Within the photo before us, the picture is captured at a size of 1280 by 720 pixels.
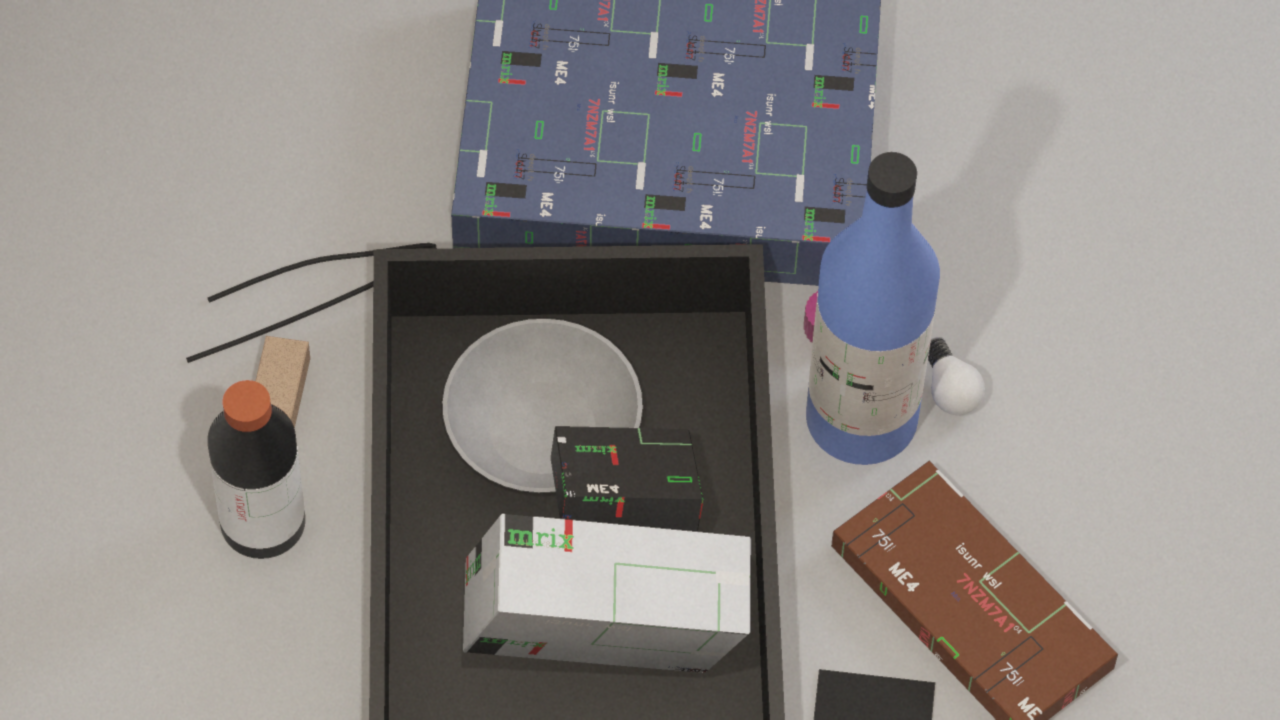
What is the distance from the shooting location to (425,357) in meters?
2.758

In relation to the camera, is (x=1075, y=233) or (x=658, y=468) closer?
(x=658, y=468)

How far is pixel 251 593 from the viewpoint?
105.05 inches

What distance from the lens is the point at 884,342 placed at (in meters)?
2.586

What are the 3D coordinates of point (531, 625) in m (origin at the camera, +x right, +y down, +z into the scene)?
(-0.067, 0.164, 2.520)

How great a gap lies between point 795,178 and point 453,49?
0.283 metres

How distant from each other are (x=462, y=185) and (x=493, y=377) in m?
0.135

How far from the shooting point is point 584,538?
2.521 meters

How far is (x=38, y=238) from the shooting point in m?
2.804

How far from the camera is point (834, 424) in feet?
8.827

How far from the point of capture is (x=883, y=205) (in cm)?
249.0

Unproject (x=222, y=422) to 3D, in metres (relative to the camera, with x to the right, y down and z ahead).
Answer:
(-0.265, 0.040, 2.578)

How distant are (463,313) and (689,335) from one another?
0.508 feet

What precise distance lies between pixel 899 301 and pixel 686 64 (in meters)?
0.337

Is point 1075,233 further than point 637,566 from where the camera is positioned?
Yes

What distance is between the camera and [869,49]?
2.826 metres

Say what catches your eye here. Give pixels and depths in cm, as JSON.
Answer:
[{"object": "bulb", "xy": [953, 380], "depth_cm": 271.8}]
